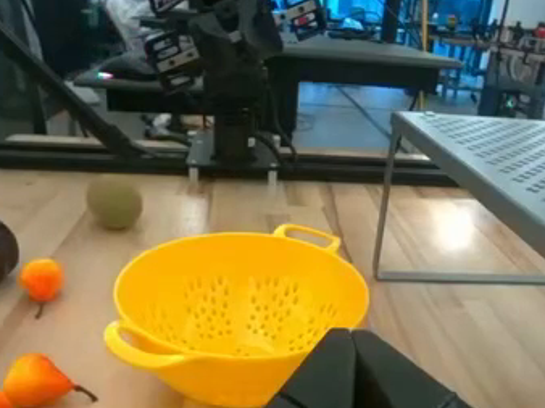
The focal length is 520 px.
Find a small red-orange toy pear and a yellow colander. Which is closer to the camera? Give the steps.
Small red-orange toy pear: pixel (39, 384), depth ~ 29.6 cm
Yellow colander: pixel (232, 297), depth ~ 38.2 cm
Comparison: 29.6 < 38.2
Closer to the camera: small red-orange toy pear
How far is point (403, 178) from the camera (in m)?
0.772
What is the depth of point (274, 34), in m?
0.518
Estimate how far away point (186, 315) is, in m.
0.361
